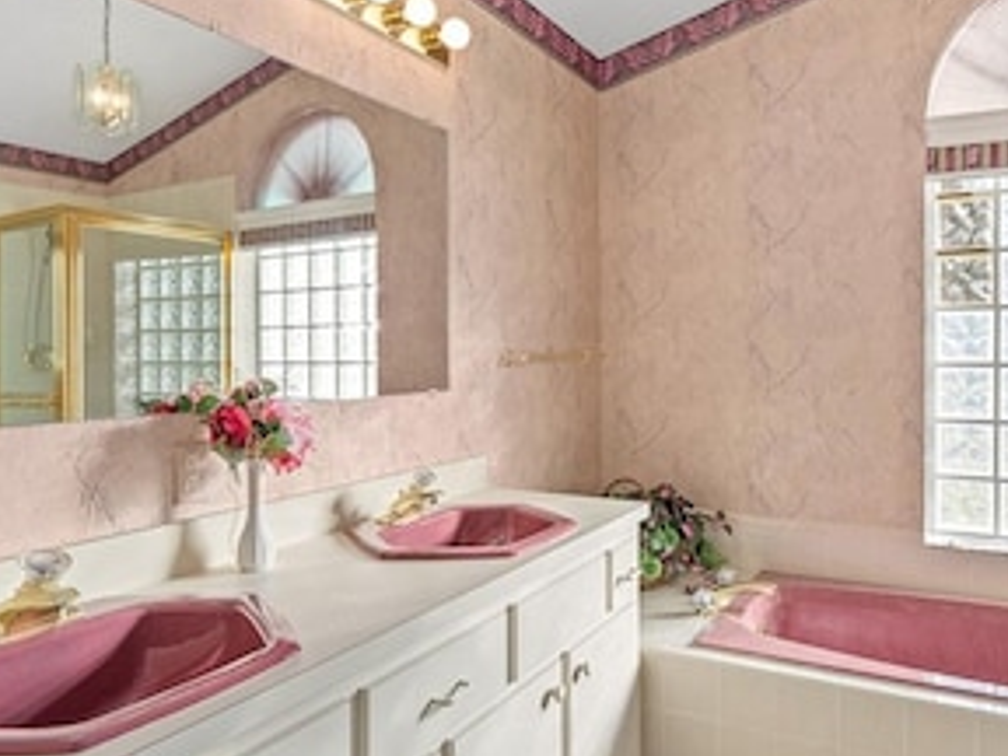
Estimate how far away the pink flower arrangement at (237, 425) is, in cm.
171.8
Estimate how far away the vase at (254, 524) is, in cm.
172.0
